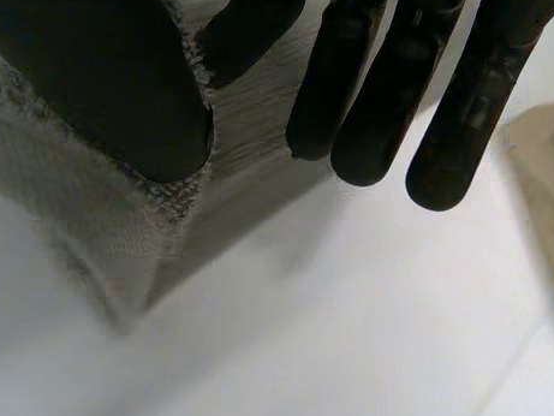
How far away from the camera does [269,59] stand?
19.7 cm

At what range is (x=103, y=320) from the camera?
0.146 m

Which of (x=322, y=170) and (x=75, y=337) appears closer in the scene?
(x=75, y=337)

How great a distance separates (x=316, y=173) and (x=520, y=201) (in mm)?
141

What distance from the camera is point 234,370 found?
16.4cm

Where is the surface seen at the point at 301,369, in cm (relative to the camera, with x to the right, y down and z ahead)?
(0.9, 6.0, 17.7)

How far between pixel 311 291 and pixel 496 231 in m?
0.138

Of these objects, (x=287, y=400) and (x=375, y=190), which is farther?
(x=375, y=190)

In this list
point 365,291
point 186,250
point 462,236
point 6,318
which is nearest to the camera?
point 6,318

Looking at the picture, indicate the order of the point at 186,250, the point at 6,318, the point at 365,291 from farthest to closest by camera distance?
the point at 365,291
the point at 186,250
the point at 6,318

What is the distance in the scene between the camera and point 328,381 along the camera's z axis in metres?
0.182

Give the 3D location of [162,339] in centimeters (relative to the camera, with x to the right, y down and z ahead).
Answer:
(-3.7, 4.2, 15.5)

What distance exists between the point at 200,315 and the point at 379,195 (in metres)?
0.101

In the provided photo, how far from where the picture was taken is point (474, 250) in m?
0.248

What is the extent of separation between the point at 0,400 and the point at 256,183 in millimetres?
104

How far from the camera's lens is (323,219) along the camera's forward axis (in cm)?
19.6

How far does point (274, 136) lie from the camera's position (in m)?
0.191

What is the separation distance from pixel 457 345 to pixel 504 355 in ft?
0.125

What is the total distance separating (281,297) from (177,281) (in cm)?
4.0

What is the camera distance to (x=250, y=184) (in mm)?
180

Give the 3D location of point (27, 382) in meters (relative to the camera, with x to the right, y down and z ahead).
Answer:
(-0.069, 0.048, 0.133)

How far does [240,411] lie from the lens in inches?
6.41

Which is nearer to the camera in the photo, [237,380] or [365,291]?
[237,380]
